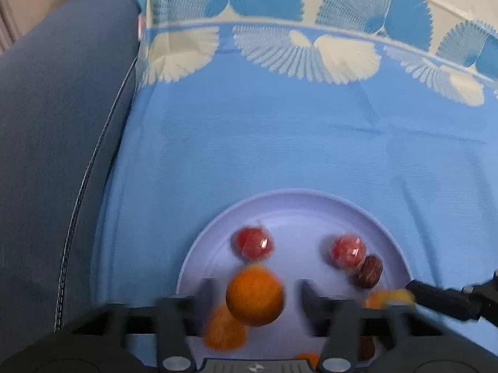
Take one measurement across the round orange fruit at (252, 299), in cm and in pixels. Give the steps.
True size ~ 3.0 cm
Opposite edges: (235, 317), (276, 276)
Size in pixels = sqrt((276 - 235)**2 + (317 - 276)**2) = 58 px
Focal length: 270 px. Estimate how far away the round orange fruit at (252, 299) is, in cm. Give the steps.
Distance from the camera = focal length * true size / size in pixels = 270 * 3.0 / 58 = 14.0 cm
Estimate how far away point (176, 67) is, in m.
0.385
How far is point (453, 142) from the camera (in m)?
0.331
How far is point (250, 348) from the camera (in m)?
0.201
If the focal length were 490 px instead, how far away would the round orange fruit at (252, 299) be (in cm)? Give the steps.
Distance from the camera = focal length * true size / size in pixels = 490 * 3.0 / 58 = 25.3 cm
